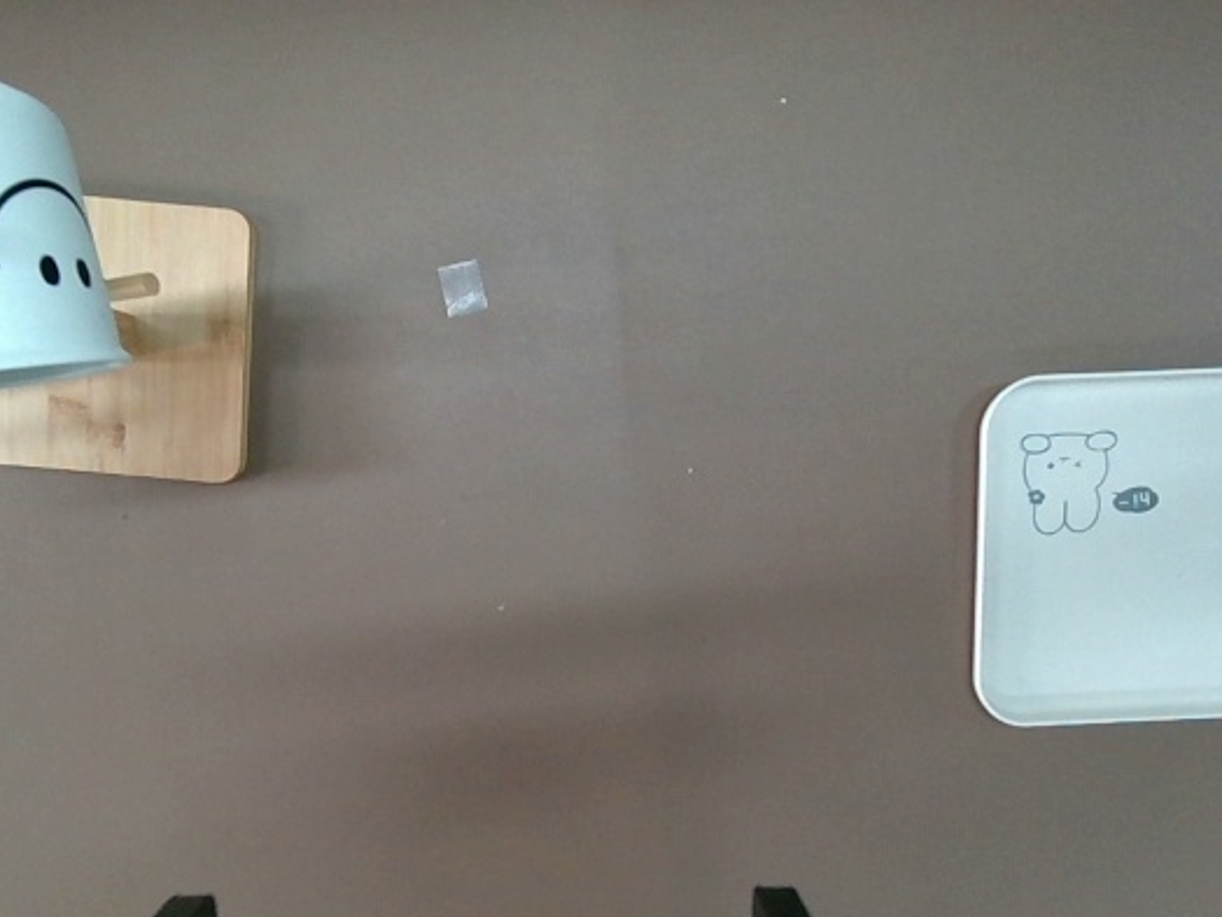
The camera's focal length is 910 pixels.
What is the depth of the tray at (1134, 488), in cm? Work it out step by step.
Actual size ≈ 21.8 cm
Edges: (1129, 374), (1129, 719)
Apparent size = 719 - 374 = 345 px
Distance = focal length · actual size / apparent size = 910 · 21.8 / 345 = 57.5 cm
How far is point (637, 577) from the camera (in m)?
0.563
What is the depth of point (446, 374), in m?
0.544
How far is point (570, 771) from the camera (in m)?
0.580
